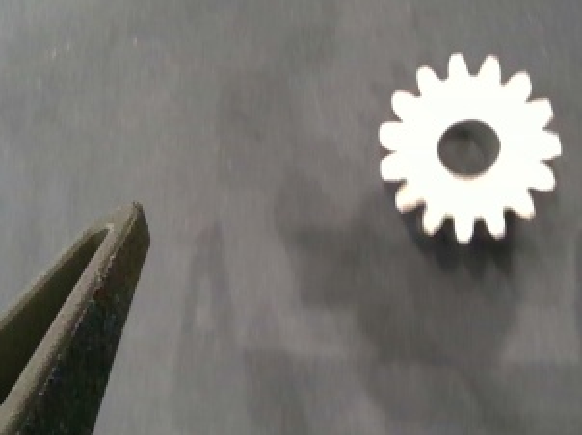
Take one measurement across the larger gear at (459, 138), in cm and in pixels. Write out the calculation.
Actual size ≈ 4.1 cm
Opposite edges: (416, 95), (534, 213)
Apparent size = √((534 − 416)² + (213 − 95)²) = 167 px
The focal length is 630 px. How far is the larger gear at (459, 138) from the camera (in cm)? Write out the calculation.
Distance from the camera = focal length × actual size / apparent size = 630 × 4.1 / 167 = 15.5 cm
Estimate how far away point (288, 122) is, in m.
0.173
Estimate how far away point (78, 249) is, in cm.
10.6
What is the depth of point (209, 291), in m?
0.177
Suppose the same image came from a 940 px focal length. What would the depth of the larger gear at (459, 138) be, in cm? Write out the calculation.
Distance from the camera = focal length × actual size / apparent size = 940 × 4.1 / 167 = 23.1 cm
